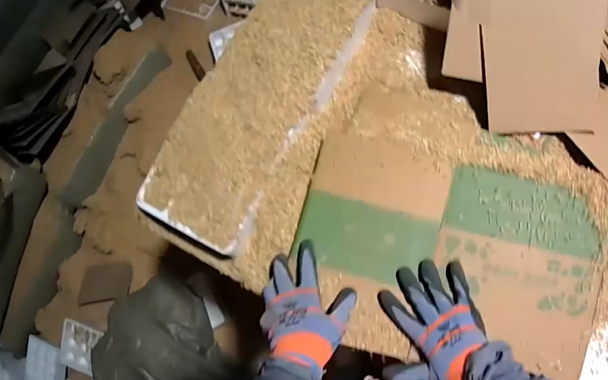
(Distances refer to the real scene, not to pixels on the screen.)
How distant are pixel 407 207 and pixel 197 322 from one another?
0.906 meters

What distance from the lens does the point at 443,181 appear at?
53.2cm

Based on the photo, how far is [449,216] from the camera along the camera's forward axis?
1.710ft

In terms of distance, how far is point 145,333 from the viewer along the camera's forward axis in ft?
3.805

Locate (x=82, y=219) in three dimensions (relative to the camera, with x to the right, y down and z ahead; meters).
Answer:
(-0.880, 0.108, 1.462)

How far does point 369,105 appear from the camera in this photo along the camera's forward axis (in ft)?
1.974

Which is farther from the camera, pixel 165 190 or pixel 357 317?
pixel 165 190

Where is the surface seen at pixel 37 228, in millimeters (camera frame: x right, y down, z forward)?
(-1039, 135, 1353)

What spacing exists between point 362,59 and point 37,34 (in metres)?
1.554

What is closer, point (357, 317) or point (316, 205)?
point (357, 317)

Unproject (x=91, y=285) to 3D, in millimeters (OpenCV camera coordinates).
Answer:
(-822, 348, 1401)

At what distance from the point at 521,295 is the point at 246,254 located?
1.244 ft

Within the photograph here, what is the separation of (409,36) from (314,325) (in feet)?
1.609

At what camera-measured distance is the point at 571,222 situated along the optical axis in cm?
47.6

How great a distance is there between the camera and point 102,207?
1.482 m

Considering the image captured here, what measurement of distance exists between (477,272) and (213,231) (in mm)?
354

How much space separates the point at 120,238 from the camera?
1.461m

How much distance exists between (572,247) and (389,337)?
27.9 centimetres

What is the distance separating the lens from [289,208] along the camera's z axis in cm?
57.1

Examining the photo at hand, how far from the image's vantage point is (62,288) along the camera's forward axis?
1.385m
